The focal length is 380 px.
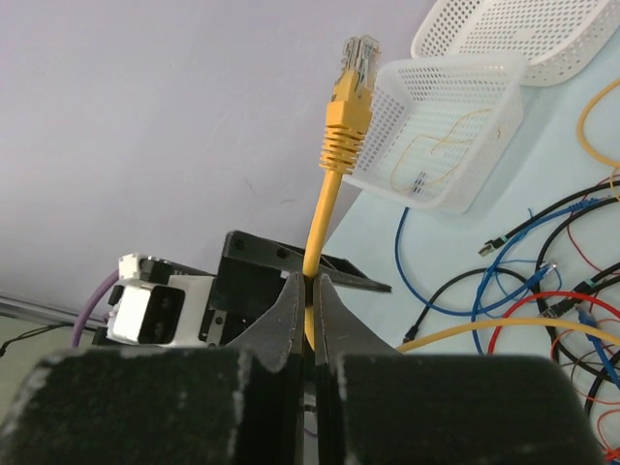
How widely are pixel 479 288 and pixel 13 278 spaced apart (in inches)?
31.43

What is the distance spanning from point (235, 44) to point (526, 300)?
0.615 m

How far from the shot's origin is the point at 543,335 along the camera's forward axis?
0.455 m

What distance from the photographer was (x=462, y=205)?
0.591 meters

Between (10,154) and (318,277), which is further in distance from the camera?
(10,154)

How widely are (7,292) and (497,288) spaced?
0.837 metres

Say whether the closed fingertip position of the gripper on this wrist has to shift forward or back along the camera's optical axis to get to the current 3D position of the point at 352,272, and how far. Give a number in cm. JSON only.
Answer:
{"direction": "forward", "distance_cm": 15.2}

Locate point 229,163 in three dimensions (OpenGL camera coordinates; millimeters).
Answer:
(-169, 142, -751)

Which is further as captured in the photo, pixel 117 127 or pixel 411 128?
pixel 411 128

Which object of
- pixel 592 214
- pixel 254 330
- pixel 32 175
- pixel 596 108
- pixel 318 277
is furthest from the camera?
pixel 32 175

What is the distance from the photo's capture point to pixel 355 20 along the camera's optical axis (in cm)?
73.0

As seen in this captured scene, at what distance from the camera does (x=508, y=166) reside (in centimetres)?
58.7

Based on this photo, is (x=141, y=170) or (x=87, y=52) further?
(x=141, y=170)

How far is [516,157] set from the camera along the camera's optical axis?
580 millimetres

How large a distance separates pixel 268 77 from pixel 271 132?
0.104m

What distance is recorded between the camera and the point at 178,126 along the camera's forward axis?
26.98 inches

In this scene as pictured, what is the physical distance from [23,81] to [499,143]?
73.1cm

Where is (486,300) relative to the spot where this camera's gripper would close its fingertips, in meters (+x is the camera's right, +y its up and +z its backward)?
(0.243, -0.075, -0.379)

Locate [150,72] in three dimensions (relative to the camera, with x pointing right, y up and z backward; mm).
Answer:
(-275, 274, -631)

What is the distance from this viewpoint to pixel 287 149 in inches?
31.03

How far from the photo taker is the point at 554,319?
17.26 inches

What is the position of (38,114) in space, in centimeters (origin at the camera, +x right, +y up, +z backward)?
(-43.8, 19.1, -59.5)

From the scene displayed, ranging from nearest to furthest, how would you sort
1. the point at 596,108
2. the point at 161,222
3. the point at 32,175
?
the point at 596,108, the point at 32,175, the point at 161,222

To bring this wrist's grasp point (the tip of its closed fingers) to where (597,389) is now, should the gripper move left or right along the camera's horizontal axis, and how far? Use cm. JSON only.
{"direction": "right", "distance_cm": 30.0}

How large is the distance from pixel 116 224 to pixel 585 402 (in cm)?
76.1

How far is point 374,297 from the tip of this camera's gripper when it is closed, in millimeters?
562

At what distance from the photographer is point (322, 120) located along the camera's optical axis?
2.595ft
